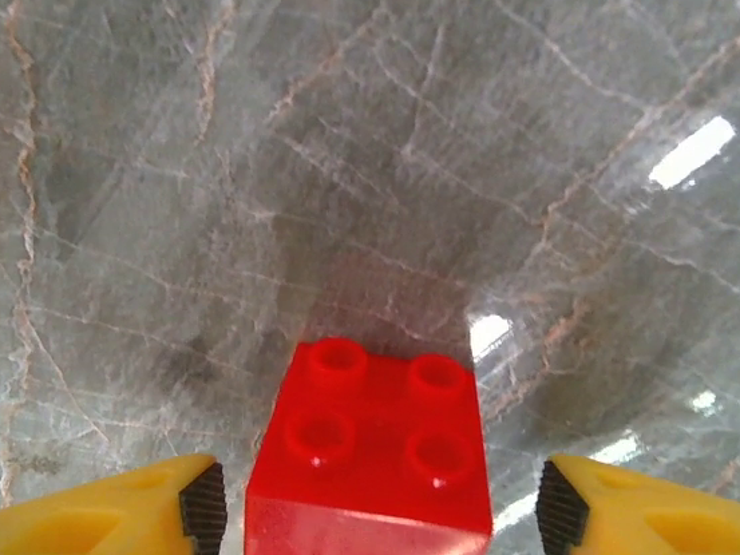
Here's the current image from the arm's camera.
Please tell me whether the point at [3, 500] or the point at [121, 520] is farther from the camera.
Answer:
point at [3, 500]
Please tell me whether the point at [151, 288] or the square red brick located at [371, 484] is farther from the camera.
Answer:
point at [151, 288]
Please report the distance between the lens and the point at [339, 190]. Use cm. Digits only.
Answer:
7.8
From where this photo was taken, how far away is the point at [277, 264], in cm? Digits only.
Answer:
8.5
